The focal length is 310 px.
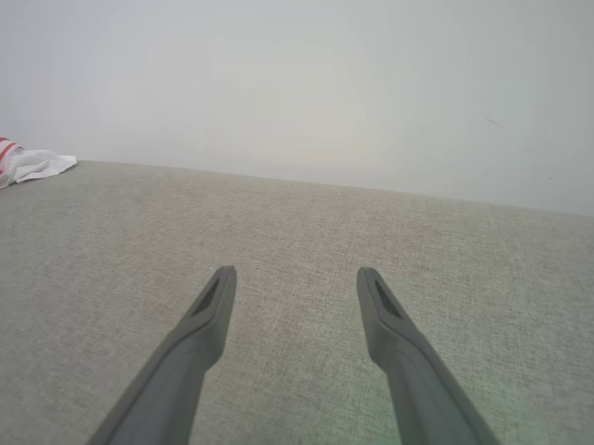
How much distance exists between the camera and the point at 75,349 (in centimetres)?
15.6

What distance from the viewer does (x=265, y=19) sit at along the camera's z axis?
37.7 cm

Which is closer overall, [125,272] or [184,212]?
[125,272]

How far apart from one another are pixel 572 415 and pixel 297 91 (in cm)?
40.7

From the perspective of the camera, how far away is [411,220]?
231 millimetres

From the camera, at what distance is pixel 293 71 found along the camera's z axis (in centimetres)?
40.1

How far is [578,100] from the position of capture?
31.4 centimetres

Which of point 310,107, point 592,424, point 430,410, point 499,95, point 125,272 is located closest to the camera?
point 430,410

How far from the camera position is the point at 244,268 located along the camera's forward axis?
0.638ft

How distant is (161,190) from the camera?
1.006 ft

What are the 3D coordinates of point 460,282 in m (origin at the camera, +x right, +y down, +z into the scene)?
(0.093, 0.034, 0.173)

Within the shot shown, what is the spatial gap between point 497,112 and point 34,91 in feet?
2.632

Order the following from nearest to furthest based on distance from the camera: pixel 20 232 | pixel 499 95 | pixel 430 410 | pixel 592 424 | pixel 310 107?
pixel 430 410 → pixel 592 424 → pixel 20 232 → pixel 499 95 → pixel 310 107

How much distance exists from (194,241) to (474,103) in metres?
0.343

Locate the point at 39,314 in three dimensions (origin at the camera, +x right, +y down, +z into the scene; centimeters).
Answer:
(-15.4, 5.5, 17.7)

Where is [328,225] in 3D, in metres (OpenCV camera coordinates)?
(0.024, 0.003, 0.229)

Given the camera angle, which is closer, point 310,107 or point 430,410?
point 430,410

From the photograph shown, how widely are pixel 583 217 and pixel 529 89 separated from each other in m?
0.172

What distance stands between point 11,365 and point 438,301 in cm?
22.6

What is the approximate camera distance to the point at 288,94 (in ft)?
1.387

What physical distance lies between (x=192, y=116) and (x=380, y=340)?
500mm

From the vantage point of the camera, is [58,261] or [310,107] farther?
[310,107]

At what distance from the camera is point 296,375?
0.448 ft
